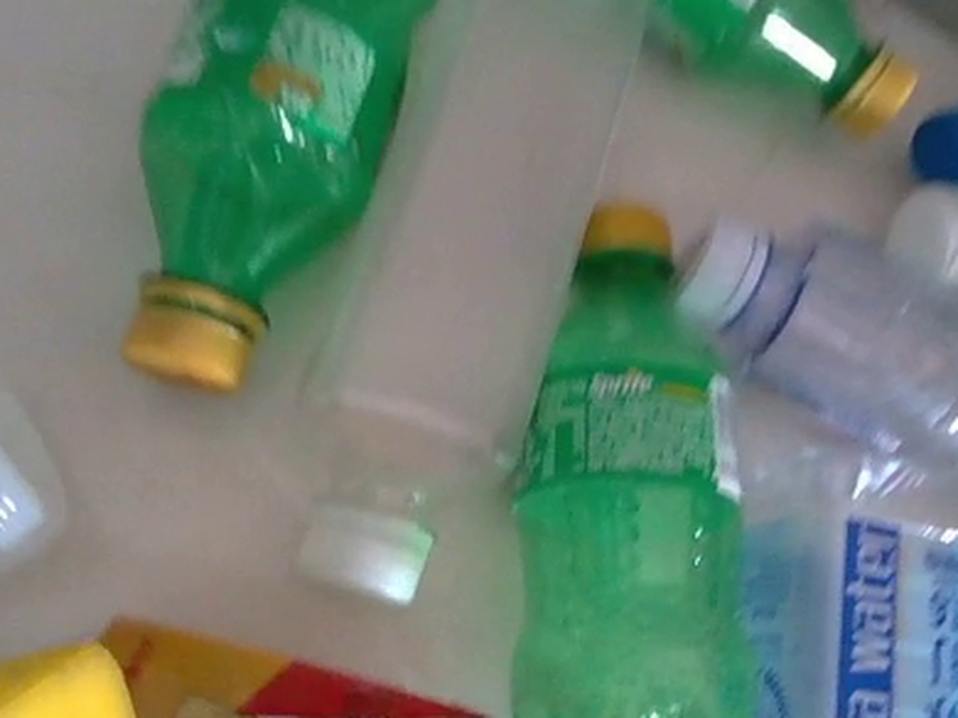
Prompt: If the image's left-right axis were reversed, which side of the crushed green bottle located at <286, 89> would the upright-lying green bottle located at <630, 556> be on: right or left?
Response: Left

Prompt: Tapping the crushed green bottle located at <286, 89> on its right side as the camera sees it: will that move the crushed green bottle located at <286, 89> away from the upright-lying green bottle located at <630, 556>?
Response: Yes

